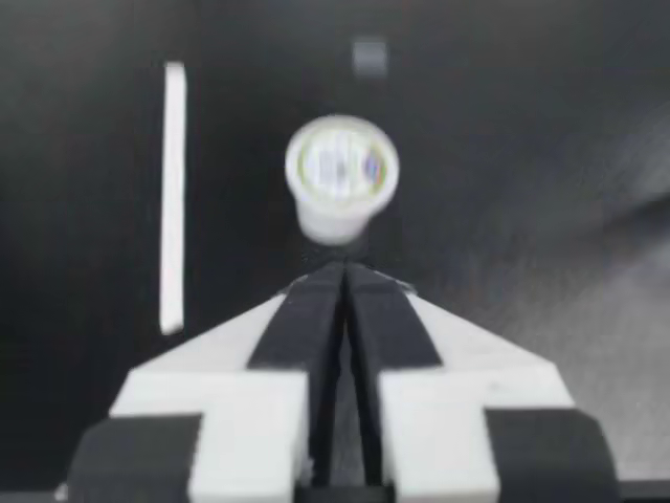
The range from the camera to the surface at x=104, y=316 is 29.7 cm.
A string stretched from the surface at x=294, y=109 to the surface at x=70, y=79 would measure 11.7 cm.
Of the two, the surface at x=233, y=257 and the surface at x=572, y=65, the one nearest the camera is the surface at x=233, y=257.
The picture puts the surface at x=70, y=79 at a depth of 34.7 cm.
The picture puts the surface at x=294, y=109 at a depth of 35.4 cm.
